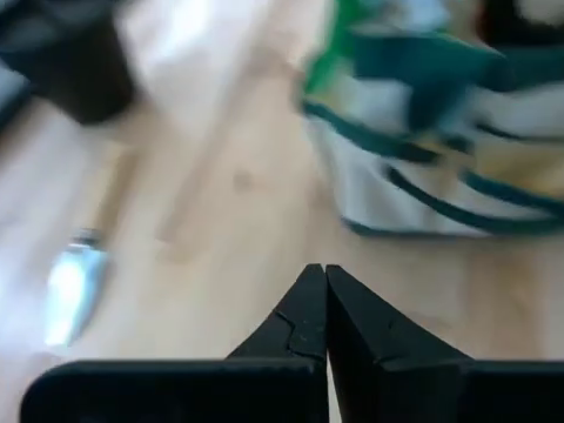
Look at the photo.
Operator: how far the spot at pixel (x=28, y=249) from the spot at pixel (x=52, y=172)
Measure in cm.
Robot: Around 8.3 centimetres, point to point.
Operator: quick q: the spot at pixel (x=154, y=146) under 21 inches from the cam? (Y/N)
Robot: Y
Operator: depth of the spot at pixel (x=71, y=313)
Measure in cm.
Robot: I'd say 26.7 centimetres.
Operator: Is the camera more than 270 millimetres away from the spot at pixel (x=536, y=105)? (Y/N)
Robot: N
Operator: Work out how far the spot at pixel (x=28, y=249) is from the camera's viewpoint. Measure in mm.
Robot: I'd say 306 millimetres.
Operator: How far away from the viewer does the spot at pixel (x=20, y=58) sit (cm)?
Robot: I'd say 30.4 centimetres.
